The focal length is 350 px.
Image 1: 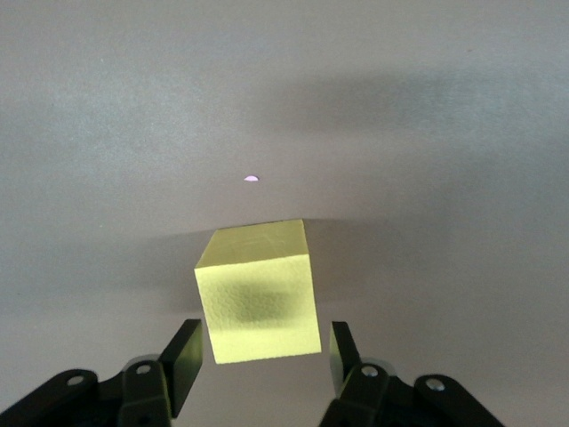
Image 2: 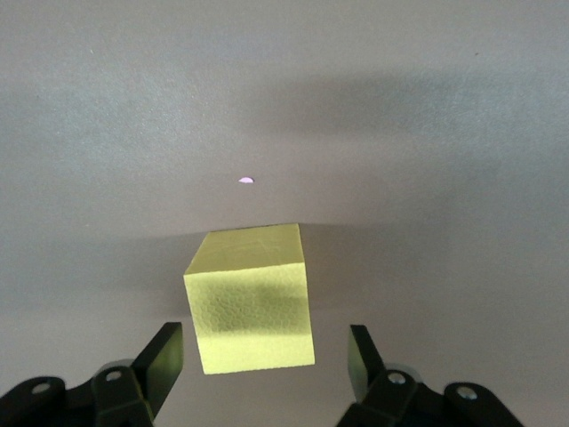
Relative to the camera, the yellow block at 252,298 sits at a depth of 0.173 m.
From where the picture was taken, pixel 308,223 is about 0.230 m away.
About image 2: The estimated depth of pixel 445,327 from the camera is 0.256 m.
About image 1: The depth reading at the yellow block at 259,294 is 0.183 m.
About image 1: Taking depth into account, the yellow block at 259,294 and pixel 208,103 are 0.121 m apart.
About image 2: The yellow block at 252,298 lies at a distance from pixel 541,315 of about 0.225 m.
